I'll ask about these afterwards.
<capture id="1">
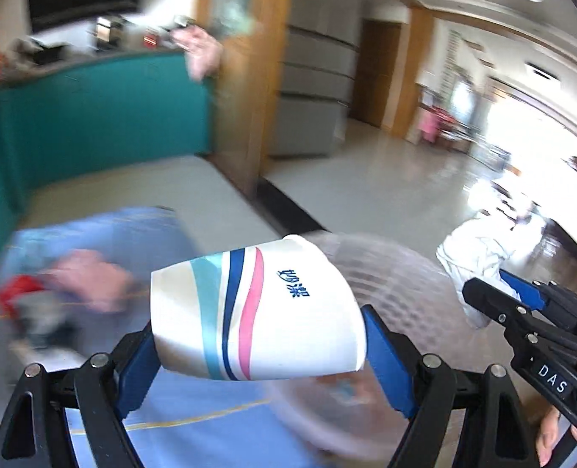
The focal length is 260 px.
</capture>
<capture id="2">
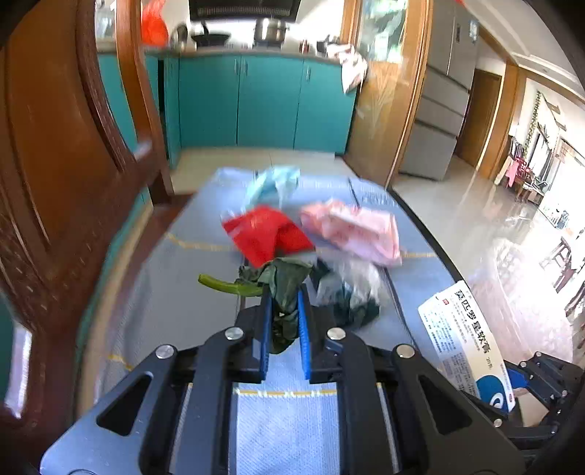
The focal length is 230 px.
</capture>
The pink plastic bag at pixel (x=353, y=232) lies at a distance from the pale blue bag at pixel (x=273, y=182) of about eleven centimetres.
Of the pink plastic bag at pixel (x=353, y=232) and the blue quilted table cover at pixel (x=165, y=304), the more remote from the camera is the pink plastic bag.
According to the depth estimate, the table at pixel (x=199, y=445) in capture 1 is fifteen centimetres from the camera.
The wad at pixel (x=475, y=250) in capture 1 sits fourteen centimetres from the camera.
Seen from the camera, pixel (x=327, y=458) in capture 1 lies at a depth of sixteen centimetres.
